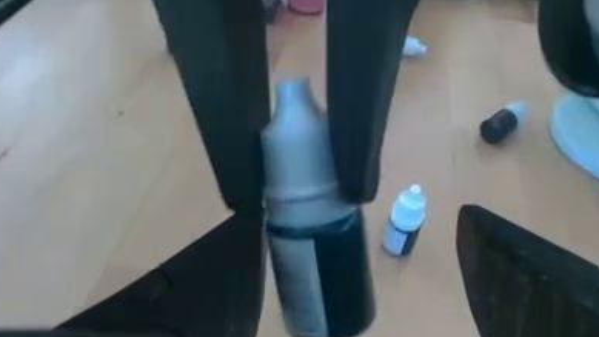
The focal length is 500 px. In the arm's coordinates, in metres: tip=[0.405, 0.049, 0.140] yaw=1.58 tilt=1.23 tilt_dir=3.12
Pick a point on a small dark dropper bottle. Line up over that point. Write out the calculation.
Small dark dropper bottle: pixel (314, 233)
Spot straight below the gripper: (368, 235)
Gap right in the image: about -0.013 m
Gap up in the image: about -0.011 m
Image right, in the arm's axes = (cos(yaw), sin(yaw)) = (cos(1.58), sin(1.58)) = (-0.009, 1.000)
Image up, in the arm's axes = (-sin(yaw), cos(yaw)) = (-1.000, -0.009)
Move = gap right * image right + gap up * image up = -0.013 * (-0.009, 1.000) + (-0.011) * (-1.000, -0.009) = (0.011, -0.013) m
New position = tip + move = (0.405, 0.049) + (0.011, -0.013) = (0.416, 0.036) m
Distance to move = sqrt(0.011^2 + (-0.013)^2) = 0.017 m
Lined up before moving (within 0.02 m)? 0.017 < 0.02, so yes
